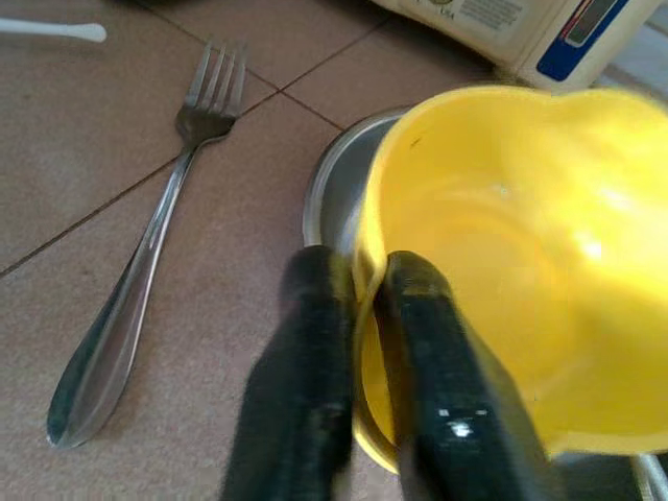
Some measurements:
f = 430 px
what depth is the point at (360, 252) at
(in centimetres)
9.9 cm or so.
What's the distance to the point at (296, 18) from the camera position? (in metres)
0.263 m from the camera.
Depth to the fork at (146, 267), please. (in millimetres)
Approximately 145 mm.
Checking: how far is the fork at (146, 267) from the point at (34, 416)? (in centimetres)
Estimated: 5.3 cm.
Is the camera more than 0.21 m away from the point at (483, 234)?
no
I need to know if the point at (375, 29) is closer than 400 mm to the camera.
yes
